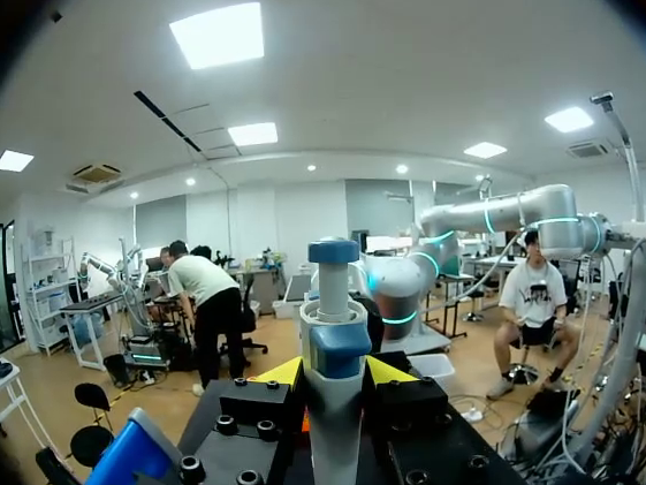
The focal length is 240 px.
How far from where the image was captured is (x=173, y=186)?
4.137 meters

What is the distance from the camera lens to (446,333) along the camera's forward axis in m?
2.391

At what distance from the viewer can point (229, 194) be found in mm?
5168

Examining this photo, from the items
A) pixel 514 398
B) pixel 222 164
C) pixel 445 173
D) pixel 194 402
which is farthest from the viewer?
pixel 445 173

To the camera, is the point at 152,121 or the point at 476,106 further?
the point at 476,106

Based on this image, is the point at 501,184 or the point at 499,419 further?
the point at 501,184

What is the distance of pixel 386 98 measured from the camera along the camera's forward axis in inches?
87.91

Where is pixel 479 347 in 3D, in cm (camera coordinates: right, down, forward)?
(167.1, 107.9, 203.7)

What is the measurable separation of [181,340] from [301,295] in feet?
5.624

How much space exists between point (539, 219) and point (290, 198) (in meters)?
5.112

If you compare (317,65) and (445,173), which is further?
(445,173)

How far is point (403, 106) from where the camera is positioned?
2381 millimetres

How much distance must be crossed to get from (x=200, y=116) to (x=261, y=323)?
2.937 m

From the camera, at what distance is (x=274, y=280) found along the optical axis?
12.861 ft

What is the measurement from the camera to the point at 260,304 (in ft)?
12.783

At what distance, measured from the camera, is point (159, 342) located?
192.6 cm

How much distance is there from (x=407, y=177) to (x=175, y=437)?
20.223 ft

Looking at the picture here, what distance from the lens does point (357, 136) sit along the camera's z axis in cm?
333.7

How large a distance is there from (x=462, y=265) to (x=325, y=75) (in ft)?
12.167

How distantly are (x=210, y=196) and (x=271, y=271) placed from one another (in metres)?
2.604

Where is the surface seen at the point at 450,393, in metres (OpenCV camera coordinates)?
(0.972, 1.123, 1.407)

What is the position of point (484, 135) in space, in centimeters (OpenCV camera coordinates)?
(236.4, -167.8, 282.2)

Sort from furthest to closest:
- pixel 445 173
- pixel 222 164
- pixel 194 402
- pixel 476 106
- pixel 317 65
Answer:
pixel 445 173 → pixel 222 164 → pixel 476 106 → pixel 317 65 → pixel 194 402
